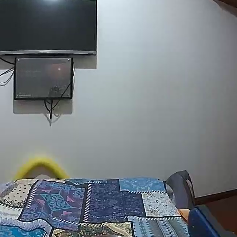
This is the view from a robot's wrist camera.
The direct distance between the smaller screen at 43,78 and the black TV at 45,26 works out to 0.37 m.
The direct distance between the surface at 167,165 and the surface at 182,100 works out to 0.55 m.
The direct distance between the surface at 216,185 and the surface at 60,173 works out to 1.54 m.
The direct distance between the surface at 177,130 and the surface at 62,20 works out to 1.23 m.
